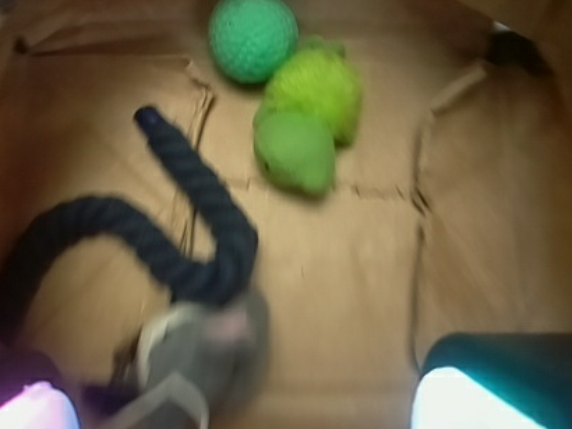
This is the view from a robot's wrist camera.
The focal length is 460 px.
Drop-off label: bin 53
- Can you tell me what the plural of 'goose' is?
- The plural of 'goose' is 'geese'.
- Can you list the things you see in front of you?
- Textured ball, lime-green toys, dark rope, blurry grey object, cardboard box
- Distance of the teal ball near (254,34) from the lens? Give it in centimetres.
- About 20.0 centimetres
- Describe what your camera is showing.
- My camera looks down into a cardboard box holding a textured green ball, lime-green rounded items, a dark twisted rope and a blurry grey object, with my gripper's glowing tips at the lower edge.
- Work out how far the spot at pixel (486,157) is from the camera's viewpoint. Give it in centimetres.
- About 23.1 centimetres
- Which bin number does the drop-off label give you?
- The drop-off label gives bin 53.
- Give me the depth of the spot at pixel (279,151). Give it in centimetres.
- About 19.4 centimetres
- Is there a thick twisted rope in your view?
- Yes, a thick, dark twisted rope is in view.
